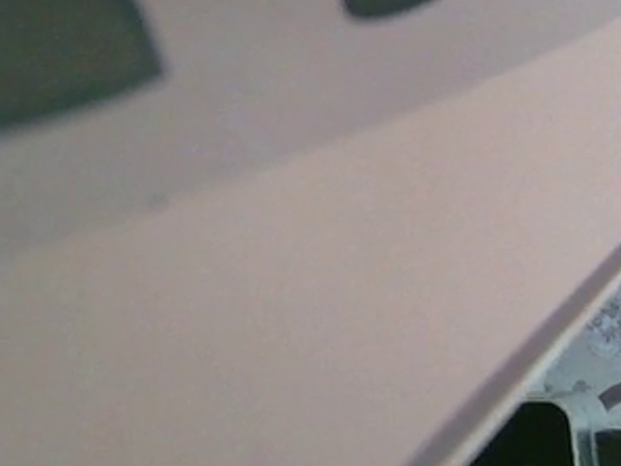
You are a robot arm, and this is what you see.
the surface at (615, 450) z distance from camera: 18.0 cm
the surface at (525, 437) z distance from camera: 17.5 cm
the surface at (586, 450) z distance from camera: 17.5 cm
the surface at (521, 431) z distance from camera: 17.5 cm
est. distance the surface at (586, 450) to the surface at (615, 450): 1.0 cm
